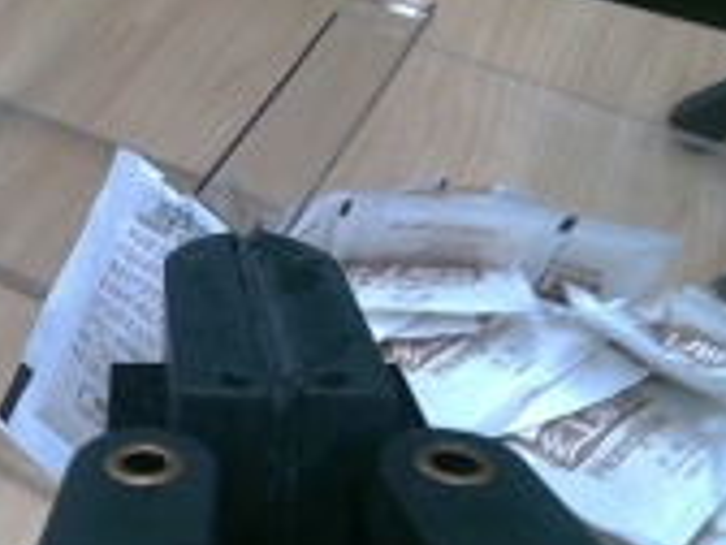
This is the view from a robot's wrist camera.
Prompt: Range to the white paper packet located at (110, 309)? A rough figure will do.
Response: Approximately 13 cm.

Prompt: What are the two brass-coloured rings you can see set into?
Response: The dark gripper parts

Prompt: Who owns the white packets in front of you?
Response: I can't tell from the photo who owns them.

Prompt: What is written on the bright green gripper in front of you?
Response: The gripper isn't bright green; it's a dark, nearly black colour, and I see no writing on it.

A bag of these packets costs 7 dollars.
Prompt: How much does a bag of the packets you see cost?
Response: A bag of the packets costs 7 dollars.

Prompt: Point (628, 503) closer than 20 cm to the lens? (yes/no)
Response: No.

